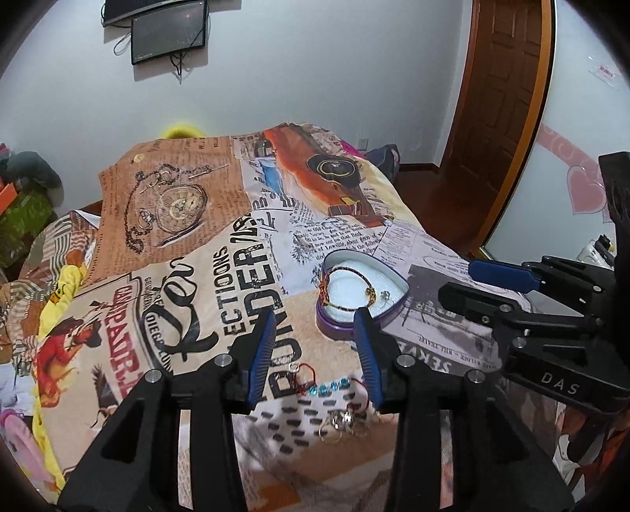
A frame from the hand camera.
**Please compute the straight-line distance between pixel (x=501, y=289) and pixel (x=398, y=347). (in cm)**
Roughly 26.6 cm.

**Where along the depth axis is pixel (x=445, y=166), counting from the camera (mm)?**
Roughly 1840 mm.

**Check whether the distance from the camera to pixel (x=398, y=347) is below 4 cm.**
No.

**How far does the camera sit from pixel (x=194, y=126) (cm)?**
Roughly 106.9 cm.

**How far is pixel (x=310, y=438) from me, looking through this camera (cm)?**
Roughly 15.1 cm.

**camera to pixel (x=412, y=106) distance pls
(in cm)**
Roughly 147.5 cm.

